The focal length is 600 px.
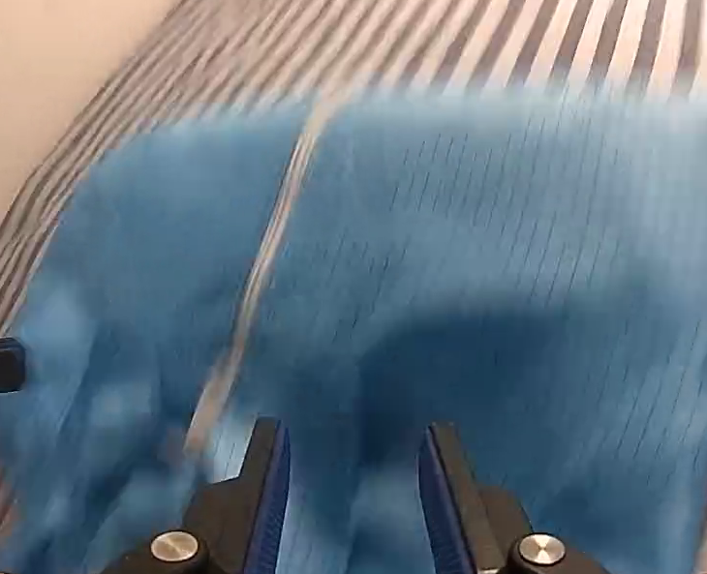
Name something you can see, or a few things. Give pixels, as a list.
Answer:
- garment (512,237)

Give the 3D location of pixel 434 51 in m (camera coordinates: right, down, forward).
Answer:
(0.050, -0.145, 0.348)

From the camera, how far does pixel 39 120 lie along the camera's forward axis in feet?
1.731

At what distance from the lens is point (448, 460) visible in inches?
3.82

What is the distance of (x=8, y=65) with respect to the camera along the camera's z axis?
1.592 feet

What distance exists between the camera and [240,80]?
17.02 inches

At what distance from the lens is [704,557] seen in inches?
6.38

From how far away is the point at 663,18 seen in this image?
28.8cm

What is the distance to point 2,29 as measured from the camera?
46.9 cm

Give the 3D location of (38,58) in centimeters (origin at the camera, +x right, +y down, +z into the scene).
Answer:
(-31.4, -22.7, 50.8)

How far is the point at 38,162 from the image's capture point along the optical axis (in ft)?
1.769
